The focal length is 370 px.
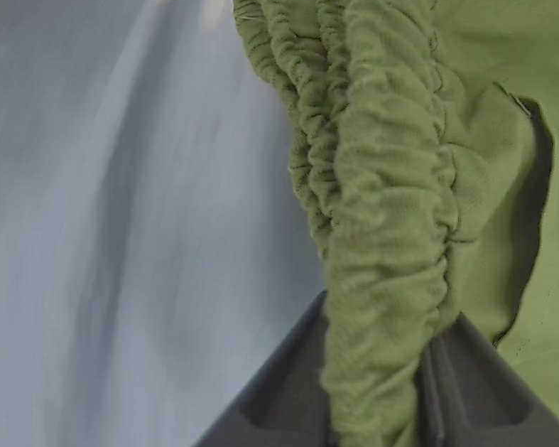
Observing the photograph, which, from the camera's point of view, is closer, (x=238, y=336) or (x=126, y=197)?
(x=126, y=197)

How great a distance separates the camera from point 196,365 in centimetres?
13.0

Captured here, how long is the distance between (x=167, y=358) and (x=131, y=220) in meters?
0.046

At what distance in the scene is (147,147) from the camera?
0.110m

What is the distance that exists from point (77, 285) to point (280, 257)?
65 millimetres

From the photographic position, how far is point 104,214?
4.31 inches

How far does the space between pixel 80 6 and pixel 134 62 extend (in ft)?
0.077

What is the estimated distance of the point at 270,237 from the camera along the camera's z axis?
0.132m

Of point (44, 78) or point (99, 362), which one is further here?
point (99, 362)

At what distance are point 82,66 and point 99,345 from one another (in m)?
0.081

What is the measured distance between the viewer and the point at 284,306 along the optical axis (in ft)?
0.454

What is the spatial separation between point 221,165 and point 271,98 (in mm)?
28

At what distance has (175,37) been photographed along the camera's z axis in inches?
4.14

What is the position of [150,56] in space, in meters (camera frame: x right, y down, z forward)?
(-0.041, -0.047, 0.104)

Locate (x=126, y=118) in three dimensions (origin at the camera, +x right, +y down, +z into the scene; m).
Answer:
(-0.046, -0.028, 0.106)

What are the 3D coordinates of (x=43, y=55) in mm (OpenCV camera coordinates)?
(-70, -41, 94)

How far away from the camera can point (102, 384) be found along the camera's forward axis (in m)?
0.119

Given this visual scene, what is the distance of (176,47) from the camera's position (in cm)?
10.6

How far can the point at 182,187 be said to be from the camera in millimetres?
117

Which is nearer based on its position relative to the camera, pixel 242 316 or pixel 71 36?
pixel 71 36
